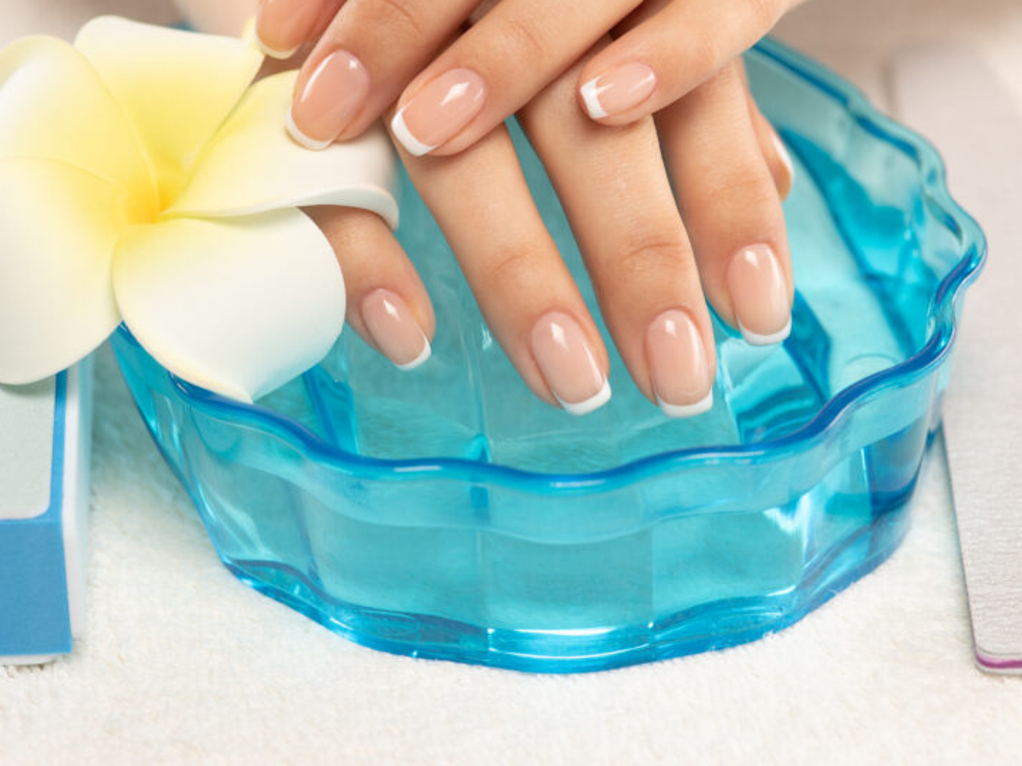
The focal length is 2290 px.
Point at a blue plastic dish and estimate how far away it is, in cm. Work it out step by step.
Position in the image: (620, 476)
Opposite edges: (230, 564), (975, 273)
Span in the image = sqrt((975 - 230)^2 + (564 - 273)^2) = 800 px
Physical span ≈ 12.9 cm
Depth = focal length * physical span / span in the image = 2290 * 12.9 / 800 = 36.9 cm
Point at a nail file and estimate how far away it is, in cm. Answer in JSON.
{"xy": [1018, 375], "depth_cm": 41.1}
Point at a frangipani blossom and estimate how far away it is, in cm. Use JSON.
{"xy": [144, 209], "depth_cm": 37.6}
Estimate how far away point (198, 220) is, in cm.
36.5
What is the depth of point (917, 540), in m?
0.39
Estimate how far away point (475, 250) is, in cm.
38.5
